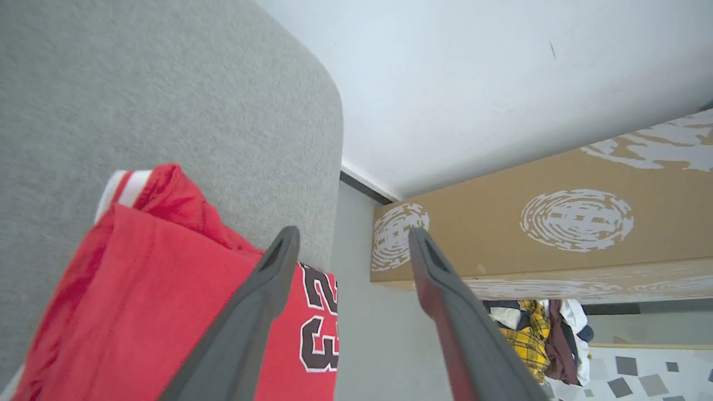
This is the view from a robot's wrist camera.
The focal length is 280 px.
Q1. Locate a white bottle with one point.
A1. I can't tell, because I don't see any white bottle.

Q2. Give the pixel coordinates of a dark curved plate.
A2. I can't answer that: there isn't a dark curved plate in the photo.

